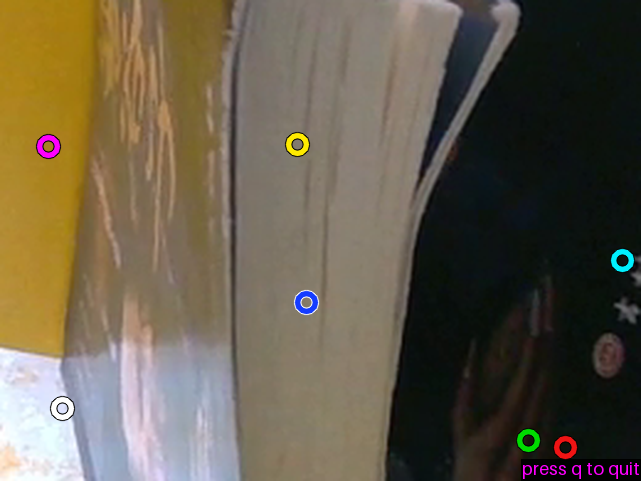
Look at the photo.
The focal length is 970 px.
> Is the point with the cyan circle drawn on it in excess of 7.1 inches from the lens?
no
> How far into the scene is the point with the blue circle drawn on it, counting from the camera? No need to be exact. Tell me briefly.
Somewhere near 3 inches.
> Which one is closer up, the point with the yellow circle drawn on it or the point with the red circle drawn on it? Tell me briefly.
The point with the yellow circle drawn on it is nearer.
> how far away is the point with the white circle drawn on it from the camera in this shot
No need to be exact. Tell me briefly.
Roughly 29 inches from the viewpoint.
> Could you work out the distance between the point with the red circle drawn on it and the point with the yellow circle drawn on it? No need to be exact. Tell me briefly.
Straight line: 3 inches.
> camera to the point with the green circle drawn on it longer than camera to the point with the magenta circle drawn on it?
no
